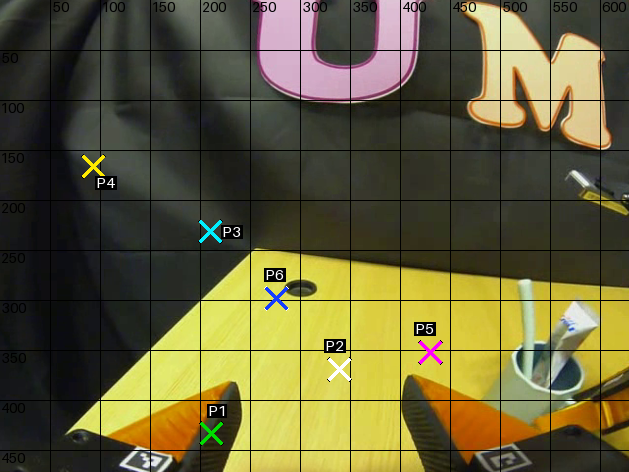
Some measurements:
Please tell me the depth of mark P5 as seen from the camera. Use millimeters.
331 mm.
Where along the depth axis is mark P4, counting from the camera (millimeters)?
516 mm.
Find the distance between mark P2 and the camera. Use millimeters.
307 mm.
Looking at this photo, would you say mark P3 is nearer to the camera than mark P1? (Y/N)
N.
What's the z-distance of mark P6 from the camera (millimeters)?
443 mm.
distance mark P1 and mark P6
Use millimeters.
354 mm.
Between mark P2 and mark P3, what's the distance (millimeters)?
405 mm.
